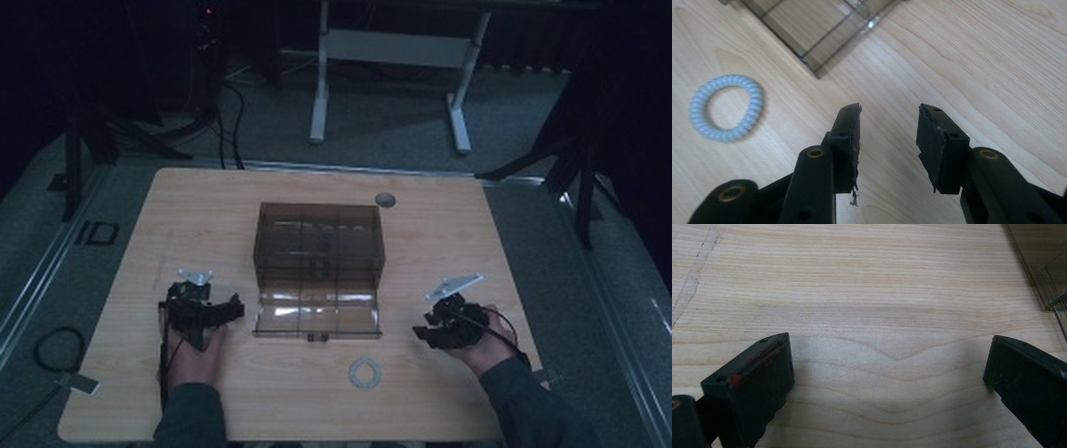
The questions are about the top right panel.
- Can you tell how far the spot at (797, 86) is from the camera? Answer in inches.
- It's roughly 6.4 inches from the lens.
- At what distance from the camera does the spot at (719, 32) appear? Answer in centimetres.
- I'd say 17.3 centimetres.
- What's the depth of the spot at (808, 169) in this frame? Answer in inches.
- 2.5 inches.
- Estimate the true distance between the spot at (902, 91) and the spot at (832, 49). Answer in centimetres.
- I'd say 6.8 centimetres.
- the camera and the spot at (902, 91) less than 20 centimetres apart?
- Yes
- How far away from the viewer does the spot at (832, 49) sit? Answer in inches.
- Maybe 6.7 inches.
